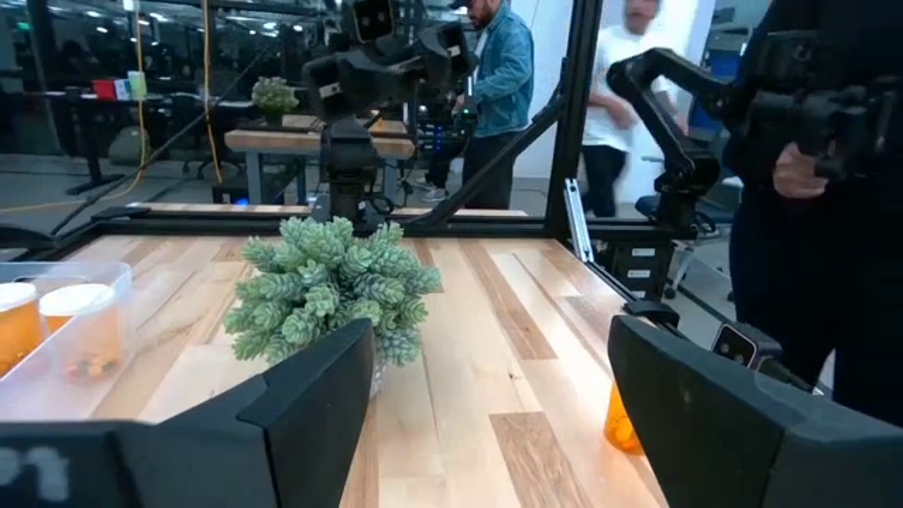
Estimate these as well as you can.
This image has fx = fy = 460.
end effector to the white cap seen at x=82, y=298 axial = 221 mm.
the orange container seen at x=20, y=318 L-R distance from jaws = 350 mm left.
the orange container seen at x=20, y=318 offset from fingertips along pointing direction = 218 mm.
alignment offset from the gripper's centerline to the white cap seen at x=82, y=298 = 300 mm left, then 93 mm down.
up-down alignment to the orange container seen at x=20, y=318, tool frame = 108 mm down.
